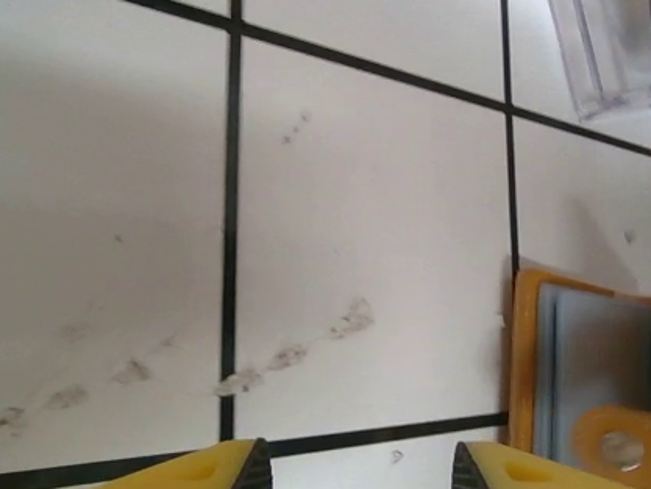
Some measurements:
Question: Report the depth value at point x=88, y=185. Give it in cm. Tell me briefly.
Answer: Roughly 12.7 cm from the viewpoint.

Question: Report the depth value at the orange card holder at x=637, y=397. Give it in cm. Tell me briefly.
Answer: Roughly 19.8 cm from the viewpoint.

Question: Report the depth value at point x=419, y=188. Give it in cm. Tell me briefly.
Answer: Roughly 17.8 cm from the viewpoint.

